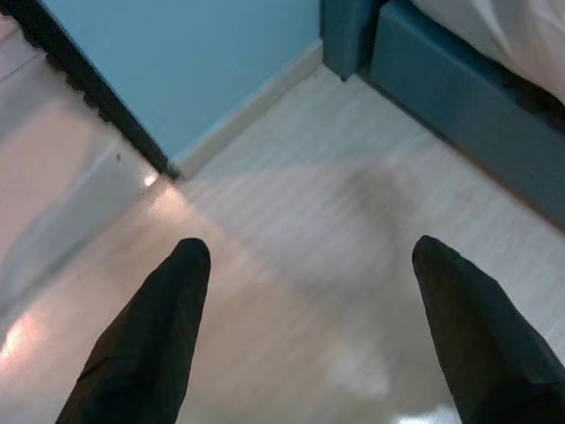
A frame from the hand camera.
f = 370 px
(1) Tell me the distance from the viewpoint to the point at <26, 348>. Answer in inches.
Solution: Roughly 27.8 inches.
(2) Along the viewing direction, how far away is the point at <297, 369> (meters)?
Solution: Roughly 0.637 meters.
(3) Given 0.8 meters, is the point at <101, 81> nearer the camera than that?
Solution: Yes.
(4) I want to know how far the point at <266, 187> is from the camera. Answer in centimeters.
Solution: Roughly 76.2 centimeters.
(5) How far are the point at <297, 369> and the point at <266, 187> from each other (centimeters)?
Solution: Roughly 35.4 centimeters.
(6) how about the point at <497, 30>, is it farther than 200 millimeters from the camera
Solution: Yes.
